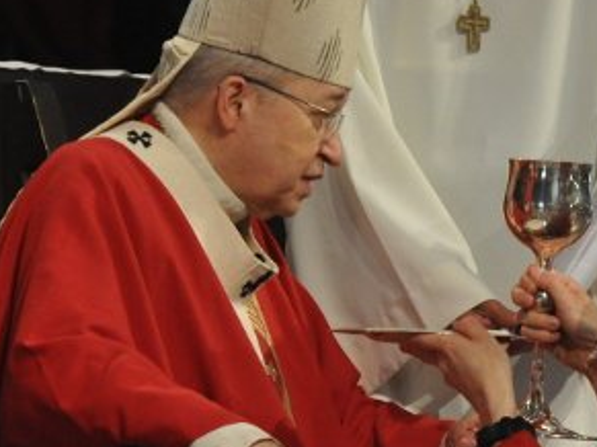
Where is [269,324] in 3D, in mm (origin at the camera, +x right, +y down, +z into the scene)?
(-44, 157, 8742)

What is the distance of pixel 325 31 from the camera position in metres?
8.40

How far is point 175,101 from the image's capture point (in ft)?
28.0

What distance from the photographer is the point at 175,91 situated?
855 cm

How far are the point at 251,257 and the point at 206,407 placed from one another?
2.65ft

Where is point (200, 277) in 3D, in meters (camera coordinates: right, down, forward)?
(-0.15, 0.08, 8.31)

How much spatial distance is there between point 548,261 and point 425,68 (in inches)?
50.0

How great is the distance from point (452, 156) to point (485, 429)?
1.69 metres

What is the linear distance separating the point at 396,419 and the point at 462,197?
0.71 meters

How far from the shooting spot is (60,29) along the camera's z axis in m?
13.6

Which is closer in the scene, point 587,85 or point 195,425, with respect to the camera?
point 195,425

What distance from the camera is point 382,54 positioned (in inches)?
375

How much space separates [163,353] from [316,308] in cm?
84

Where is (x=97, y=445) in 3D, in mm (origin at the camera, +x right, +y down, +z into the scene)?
(-275, 304, 7714)

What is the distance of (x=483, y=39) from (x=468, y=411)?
0.68 meters

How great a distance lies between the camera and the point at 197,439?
7558mm

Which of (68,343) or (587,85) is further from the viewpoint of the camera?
(587,85)

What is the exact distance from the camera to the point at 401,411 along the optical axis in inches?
349

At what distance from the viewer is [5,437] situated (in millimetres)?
7968

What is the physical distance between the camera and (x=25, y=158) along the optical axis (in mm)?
9148
